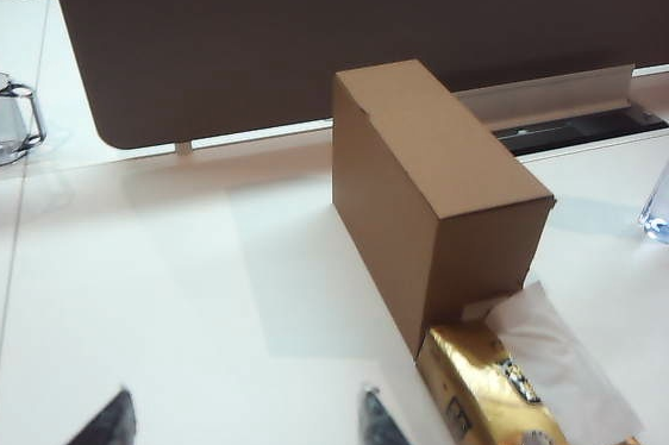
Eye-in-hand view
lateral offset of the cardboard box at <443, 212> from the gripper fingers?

right: 10.8 centimeters

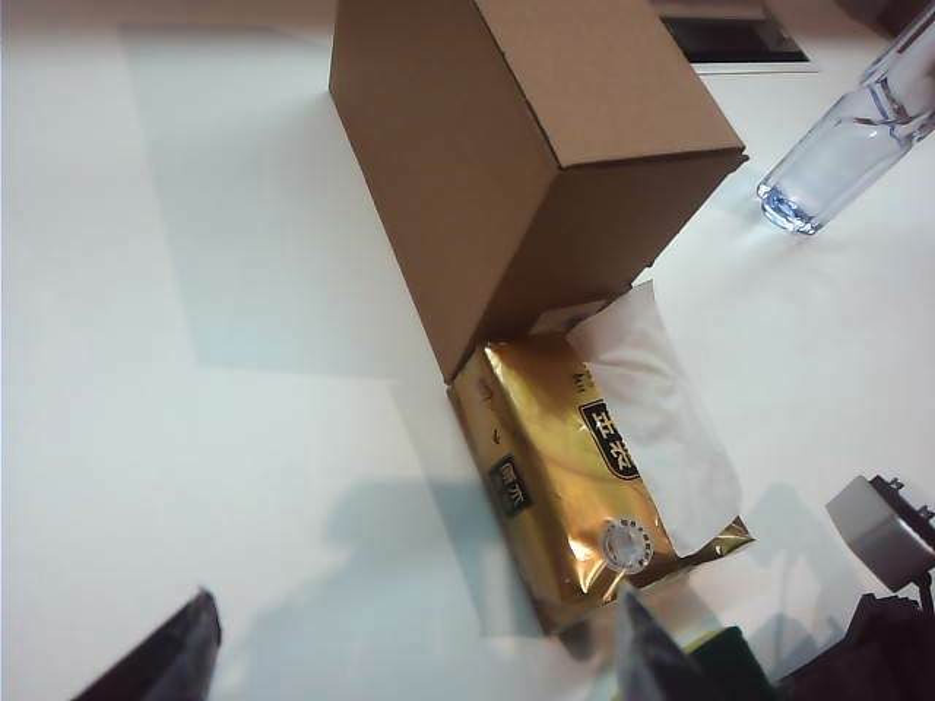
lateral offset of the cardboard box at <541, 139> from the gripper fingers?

right: 3.0 centimeters

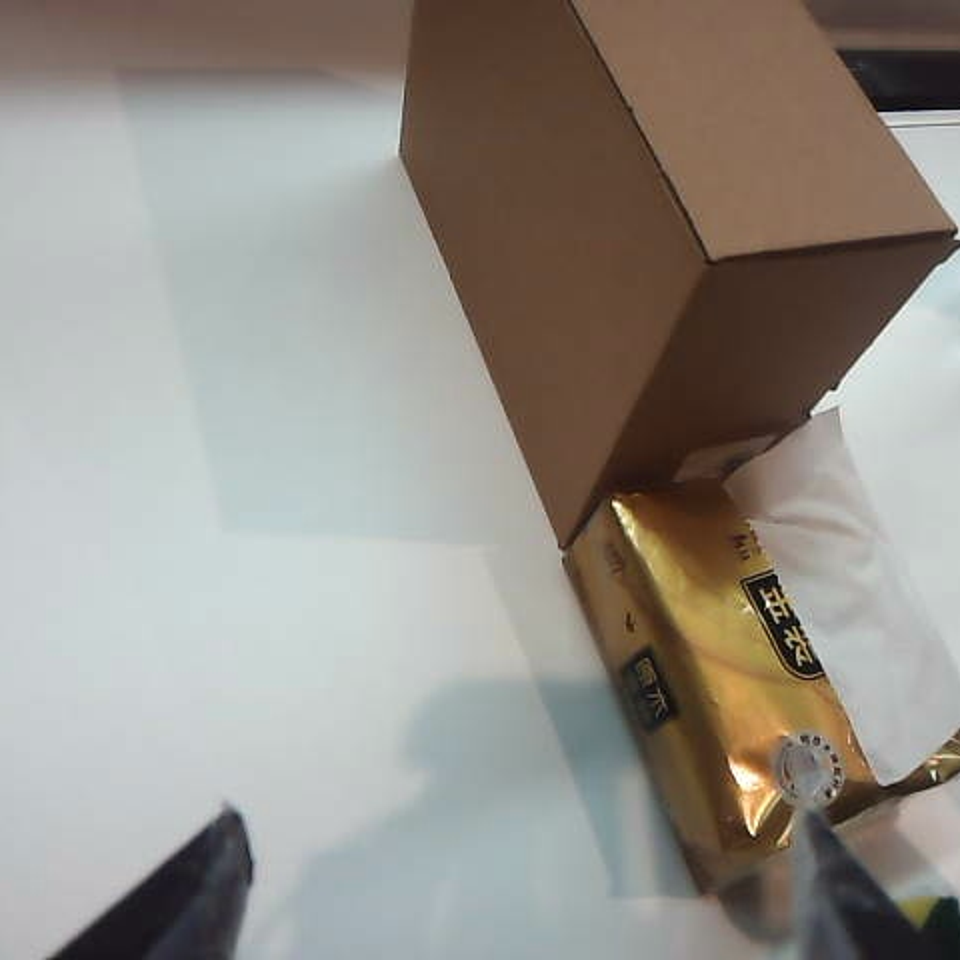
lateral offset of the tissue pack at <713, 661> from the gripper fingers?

right: 4.3 centimeters

